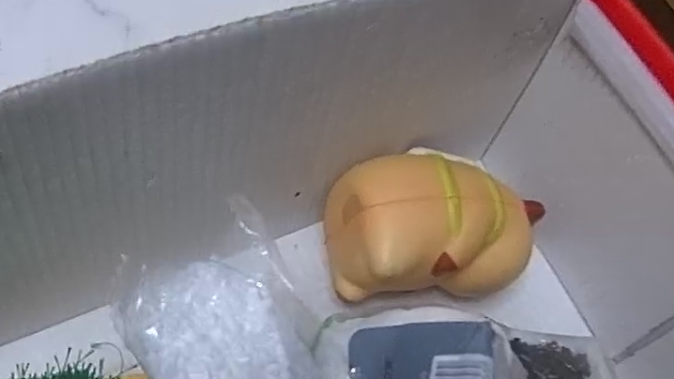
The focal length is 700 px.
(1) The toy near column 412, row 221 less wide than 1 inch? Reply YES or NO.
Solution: NO
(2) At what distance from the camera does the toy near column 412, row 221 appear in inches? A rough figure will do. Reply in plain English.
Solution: 8 inches from the camera.
